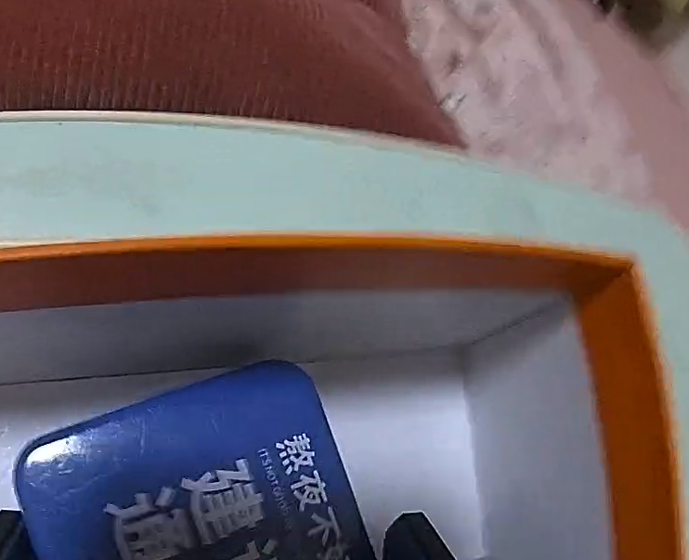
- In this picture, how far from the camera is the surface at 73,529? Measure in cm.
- approximately 8.5 cm
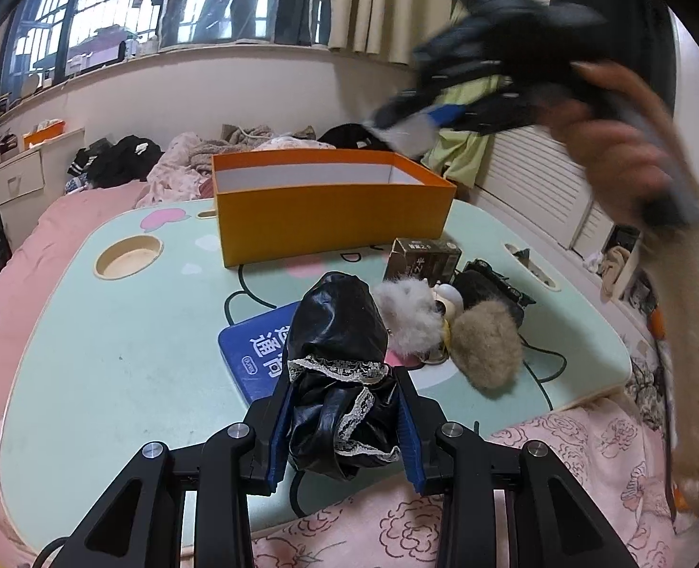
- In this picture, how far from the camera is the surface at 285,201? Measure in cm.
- approximately 23.5 cm
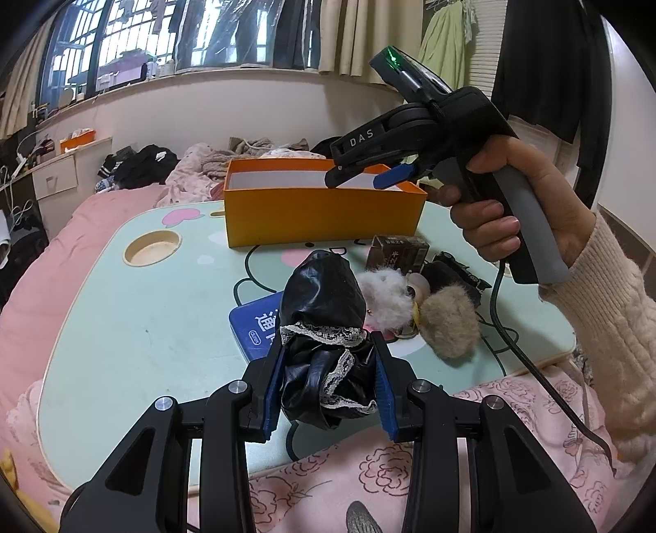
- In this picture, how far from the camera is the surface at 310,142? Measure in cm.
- approximately 129.5 cm
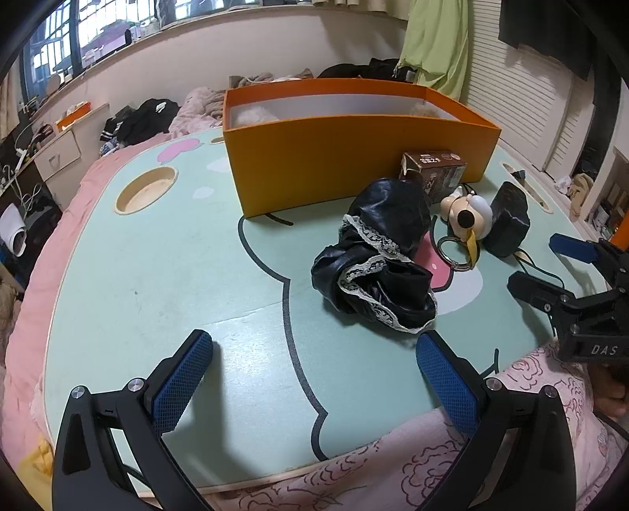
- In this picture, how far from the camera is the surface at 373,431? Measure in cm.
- approximately 8.8 cm
